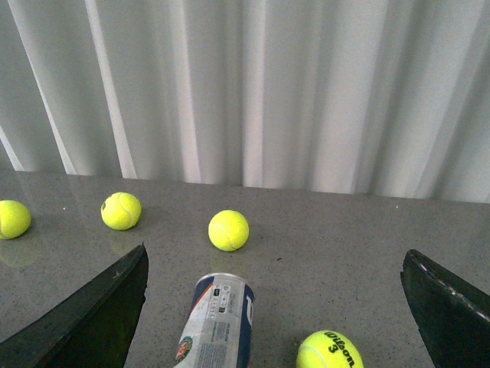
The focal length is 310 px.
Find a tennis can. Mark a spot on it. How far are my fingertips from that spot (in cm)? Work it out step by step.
Where the fingertips would meet: at (269, 256), depth ≈ 10.0 cm
Tennis can: at (216, 322), depth ≈ 32.1 cm
Forward = object depth - fingertip depth = 32.1 - 10.0 = 22.1 cm
Right of the fingertips ≈ -3.8 cm
Down from the fingertips ≈ 12.0 cm
Straight-line distance = sqrt(forward^2 + right^2 + down^2) = sqrt(22.1^2 + (-3.8)^2 + 12.0^2) = 25.4 cm
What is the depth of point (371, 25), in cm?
51.4
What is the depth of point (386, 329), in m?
0.389
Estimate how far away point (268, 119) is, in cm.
61.8
